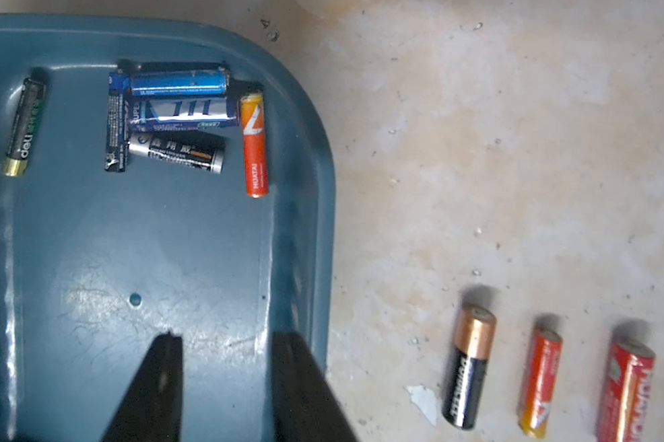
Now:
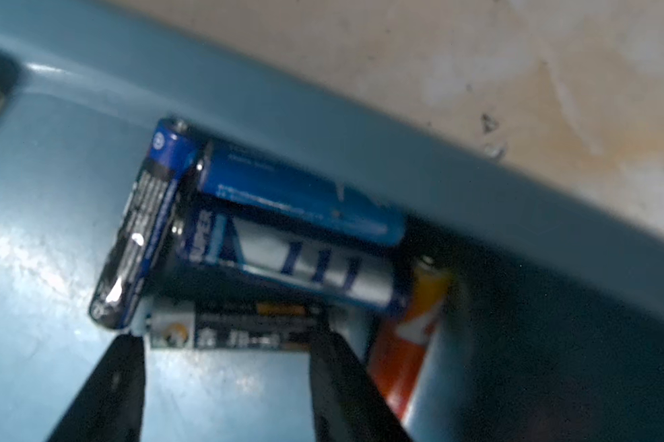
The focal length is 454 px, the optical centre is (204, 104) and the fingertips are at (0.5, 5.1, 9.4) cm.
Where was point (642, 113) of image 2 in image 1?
out of view
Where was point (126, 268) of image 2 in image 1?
[113, 141]
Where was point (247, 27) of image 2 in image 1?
[138, 17]
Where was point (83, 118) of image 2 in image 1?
[79, 83]
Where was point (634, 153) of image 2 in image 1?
[343, 10]
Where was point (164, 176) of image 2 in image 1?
[117, 94]
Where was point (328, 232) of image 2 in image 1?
[193, 94]
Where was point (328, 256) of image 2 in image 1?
[194, 103]
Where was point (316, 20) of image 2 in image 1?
[168, 2]
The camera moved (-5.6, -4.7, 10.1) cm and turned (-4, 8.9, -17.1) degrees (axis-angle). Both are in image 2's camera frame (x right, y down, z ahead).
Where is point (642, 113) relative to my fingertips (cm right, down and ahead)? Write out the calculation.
Same point in image 1: out of view, so can't triangulate
Estimated depth ≈ 9.9 cm
Right of the camera = (x - centre x) * depth / focal length = (642 - 204) * 9.9 / 454 = 9.6 cm
Down from the camera = (y - centre y) * depth / focal length = (113 - 104) * 9.9 / 454 = 0.2 cm
From the fingertips = (right, down, depth) - fingertips = (9.6, 0.2, 9.9) - (0.5, 5.1, 9.4) = (9.1, -4.9, 0.5) cm
Between the fingers? no
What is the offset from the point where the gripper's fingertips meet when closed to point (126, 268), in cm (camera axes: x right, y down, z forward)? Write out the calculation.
Same point in image 1: (113, 141)
Lens distortion: small
Without the rotation = (113, 141) rotated by (4, -8.9, 17.1) degrees = (35, 70)
Disparity in y = 70 - 268 = -198 px
Pixels from centre = 70 - 104 = -34 px
Depth = (focal length * move down - pixels from centre * move ahead) / disparity = (454 * (-4.7) - (-34) * 10.1) / (-198) = (-2133.8 - (-343.4)) / (-198) = -1790.4 / (-198) = 9.0 cm
Right of the camera ≈ -1.5 cm
Down from the camera ≈ 3.1 cm
From the fingertips = (right, down, depth) - fingertips = (-1.5, 3.1, 9.0) - (0.5, 5.1, 9.4) = (-2.0, -2.0, -0.4) cm
Between the fingers? no
